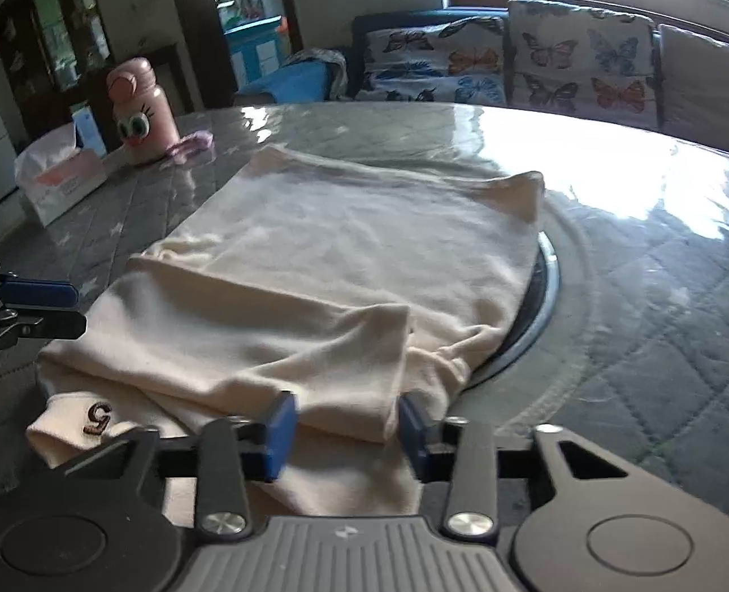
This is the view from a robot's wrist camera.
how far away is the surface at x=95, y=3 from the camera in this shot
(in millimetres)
Maybe 2107 millimetres.

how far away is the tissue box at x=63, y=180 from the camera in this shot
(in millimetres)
Maybe 451 millimetres.

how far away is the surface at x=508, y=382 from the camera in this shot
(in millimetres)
Maybe 201 millimetres.

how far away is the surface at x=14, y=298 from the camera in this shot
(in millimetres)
Maybe 196 millimetres.

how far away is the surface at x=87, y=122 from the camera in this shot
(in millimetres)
Maybe 3202 millimetres.

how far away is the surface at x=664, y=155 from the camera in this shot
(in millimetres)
Maybe 374 millimetres.

